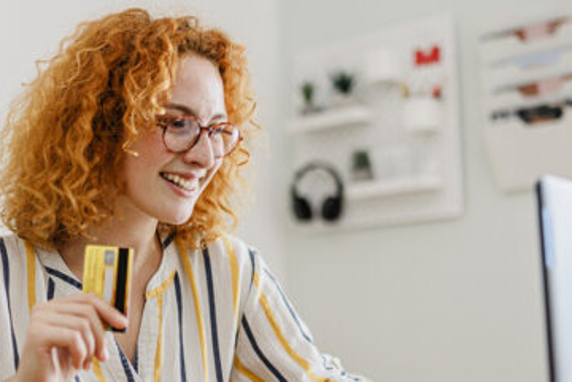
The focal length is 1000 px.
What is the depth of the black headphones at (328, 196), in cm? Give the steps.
Endpoints: (322, 161), (322, 221)
Real size: about 18.2 cm
Apparent size = 221 - 161 = 60 px
Distance from the camera = focal length * real size / apparent size = 1000 * 18.2 / 60 = 303.3 cm
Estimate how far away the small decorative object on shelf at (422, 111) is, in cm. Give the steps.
Endpoints: (401, 113), (442, 113)
Real size: about 11.1 cm
Apparent size = 442 - 401 = 41 px
Distance from the camera = focal length * real size / apparent size = 1000 * 11.1 / 41 = 270.7 cm
